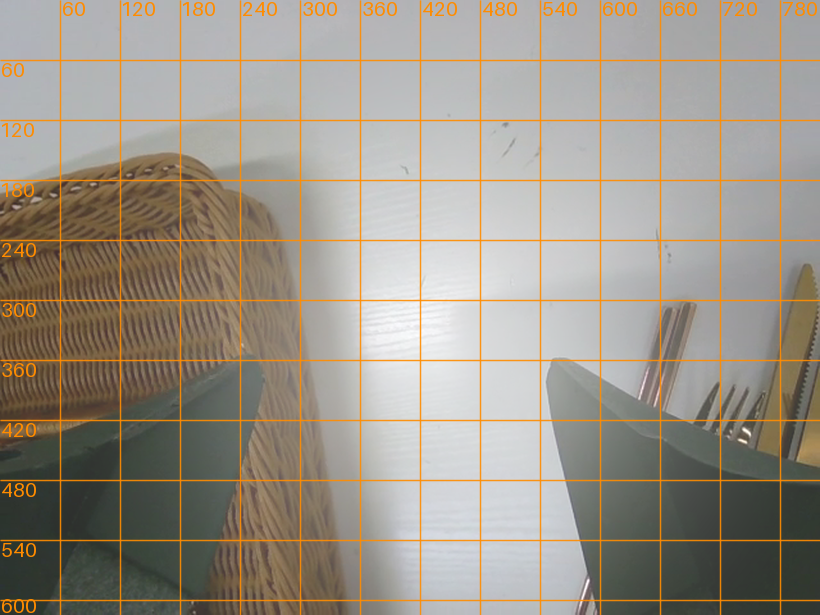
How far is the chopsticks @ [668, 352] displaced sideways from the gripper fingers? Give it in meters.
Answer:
right 0.120 metres
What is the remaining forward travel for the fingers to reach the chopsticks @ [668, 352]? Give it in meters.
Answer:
0.052 metres
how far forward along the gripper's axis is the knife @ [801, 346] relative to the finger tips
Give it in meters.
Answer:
0.045 metres
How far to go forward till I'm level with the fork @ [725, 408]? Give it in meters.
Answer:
0.029 metres
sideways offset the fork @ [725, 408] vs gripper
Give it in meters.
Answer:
right 0.144 metres
